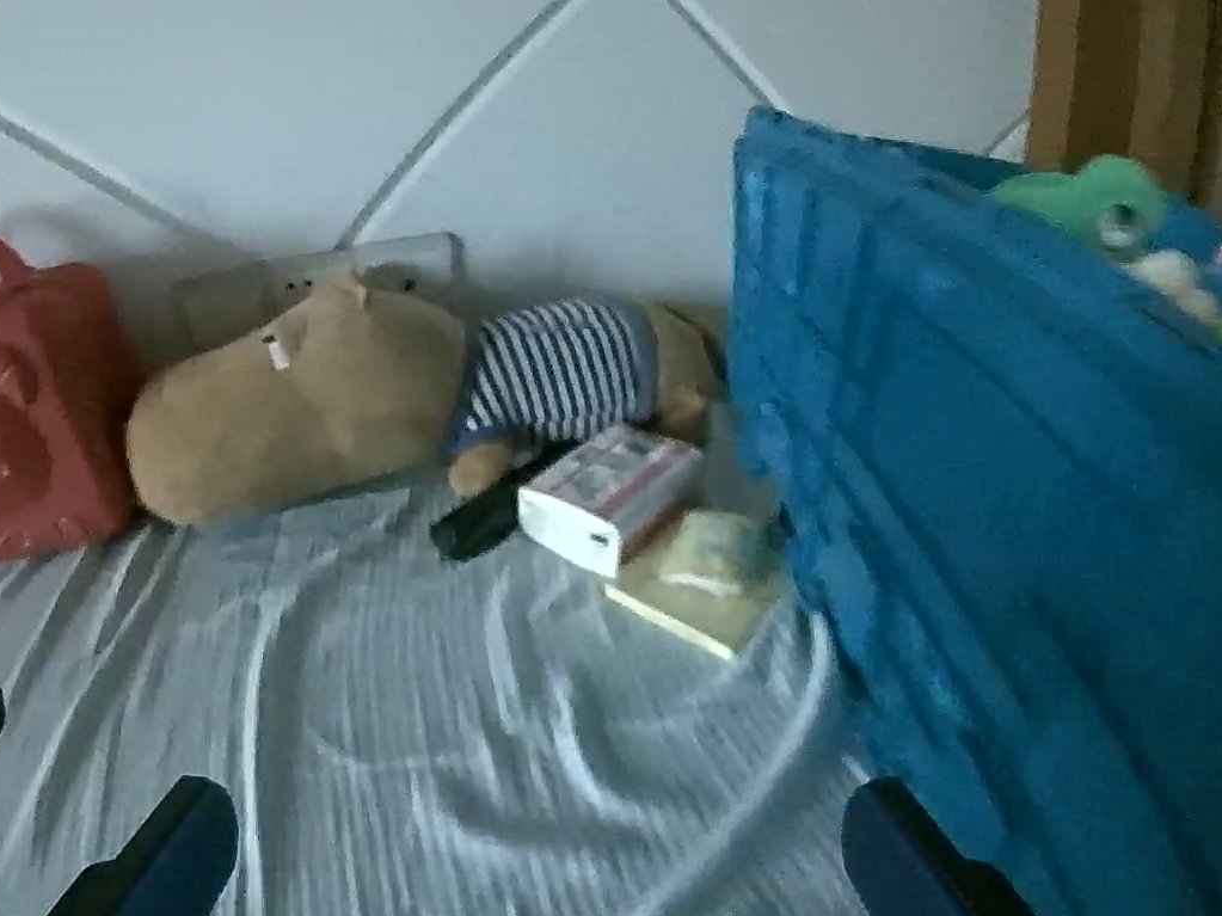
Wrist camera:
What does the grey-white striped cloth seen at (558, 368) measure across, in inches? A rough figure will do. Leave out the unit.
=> 6
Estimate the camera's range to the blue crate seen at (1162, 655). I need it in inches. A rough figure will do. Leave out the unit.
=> 5
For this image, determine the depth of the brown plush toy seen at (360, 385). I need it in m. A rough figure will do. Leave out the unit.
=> 0.50
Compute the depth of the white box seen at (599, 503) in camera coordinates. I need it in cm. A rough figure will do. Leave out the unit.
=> 50
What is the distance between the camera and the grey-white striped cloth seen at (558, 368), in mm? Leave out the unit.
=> 544
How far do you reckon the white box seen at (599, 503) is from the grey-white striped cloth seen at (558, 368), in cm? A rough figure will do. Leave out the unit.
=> 12
